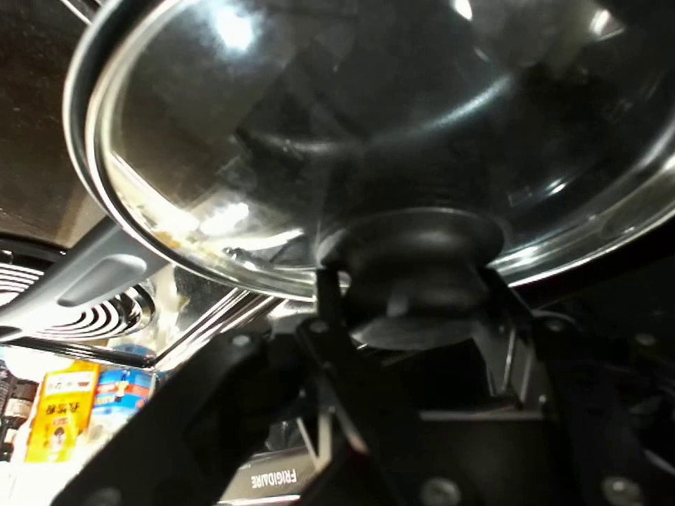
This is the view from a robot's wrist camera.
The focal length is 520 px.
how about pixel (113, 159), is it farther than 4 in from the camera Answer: yes
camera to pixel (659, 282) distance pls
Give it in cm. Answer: 18.4 cm
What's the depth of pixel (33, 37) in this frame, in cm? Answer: 23.9 cm
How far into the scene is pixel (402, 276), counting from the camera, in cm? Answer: 15.7 cm
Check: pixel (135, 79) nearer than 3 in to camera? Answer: no
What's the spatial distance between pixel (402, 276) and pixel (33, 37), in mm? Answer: 213 mm
